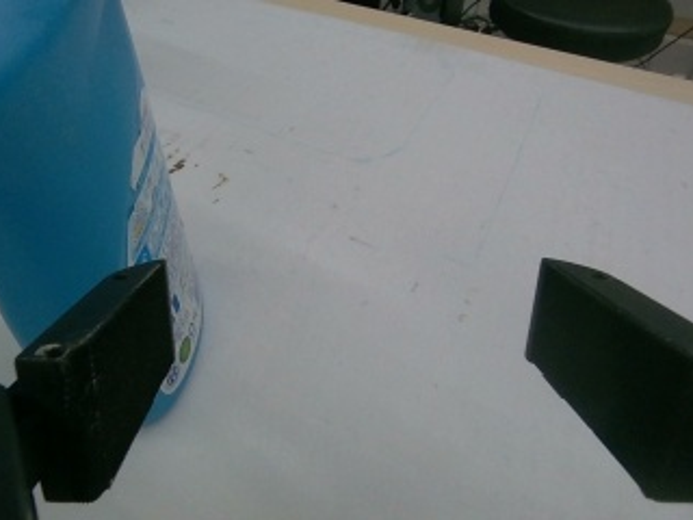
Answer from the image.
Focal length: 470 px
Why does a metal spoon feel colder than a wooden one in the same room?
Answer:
Metal conducts heat away from your hand faster than wood does.
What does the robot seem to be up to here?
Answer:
The gripper is open above a table, perhaps getting ready to pick something up.
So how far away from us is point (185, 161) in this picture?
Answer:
29.8 cm
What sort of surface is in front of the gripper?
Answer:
A white tabletop with some marks
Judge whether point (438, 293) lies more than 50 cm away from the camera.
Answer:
No
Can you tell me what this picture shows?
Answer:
Two dark gripper fingers are spread apart over a marked white table, with a blue labelled container on the left and a dark round seat in the background.
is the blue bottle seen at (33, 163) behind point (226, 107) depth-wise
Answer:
No
